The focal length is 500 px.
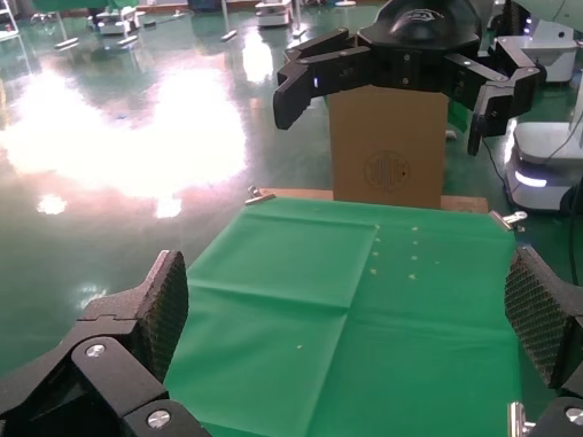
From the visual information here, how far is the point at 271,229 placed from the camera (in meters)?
1.059

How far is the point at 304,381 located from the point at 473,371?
0.812 ft

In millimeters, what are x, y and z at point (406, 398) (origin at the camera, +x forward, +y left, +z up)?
(671, -159, -248)

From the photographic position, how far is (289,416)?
0.652 metres

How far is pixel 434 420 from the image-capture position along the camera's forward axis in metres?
0.640

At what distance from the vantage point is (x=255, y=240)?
3.363 ft

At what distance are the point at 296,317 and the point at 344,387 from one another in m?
0.164

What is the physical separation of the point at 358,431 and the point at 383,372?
4.33 inches

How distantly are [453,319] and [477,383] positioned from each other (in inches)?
5.33

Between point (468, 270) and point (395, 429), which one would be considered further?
point (468, 270)

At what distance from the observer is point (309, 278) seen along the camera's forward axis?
0.913 m

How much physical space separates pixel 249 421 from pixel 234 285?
0.295 m

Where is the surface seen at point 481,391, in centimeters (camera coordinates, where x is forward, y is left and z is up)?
(67.7, -26.6, -24.3)

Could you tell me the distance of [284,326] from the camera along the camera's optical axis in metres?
0.805

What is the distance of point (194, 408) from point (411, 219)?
62.9 cm

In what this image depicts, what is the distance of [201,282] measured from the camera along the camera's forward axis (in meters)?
0.907

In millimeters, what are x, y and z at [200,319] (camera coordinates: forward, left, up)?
(823, 149, -167)

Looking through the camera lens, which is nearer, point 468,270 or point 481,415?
point 481,415

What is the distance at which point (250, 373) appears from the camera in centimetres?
72.0

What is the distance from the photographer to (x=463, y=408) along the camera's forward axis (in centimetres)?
65.3
